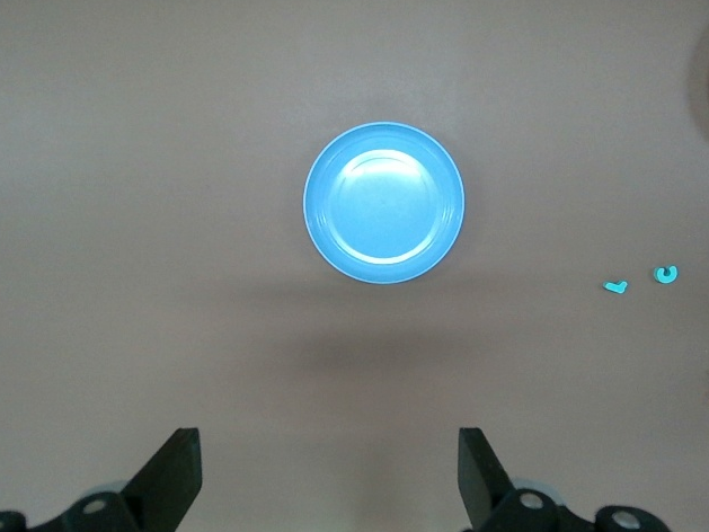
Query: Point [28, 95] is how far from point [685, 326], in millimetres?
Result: 904 millimetres.
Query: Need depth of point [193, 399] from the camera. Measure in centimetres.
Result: 62.1 centimetres.
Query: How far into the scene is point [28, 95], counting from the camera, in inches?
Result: 22.1 inches.
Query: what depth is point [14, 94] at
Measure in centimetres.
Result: 56.4 centimetres.
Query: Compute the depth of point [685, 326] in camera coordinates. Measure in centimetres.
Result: 56.4 centimetres.
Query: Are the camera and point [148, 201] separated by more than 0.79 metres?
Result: Nope.
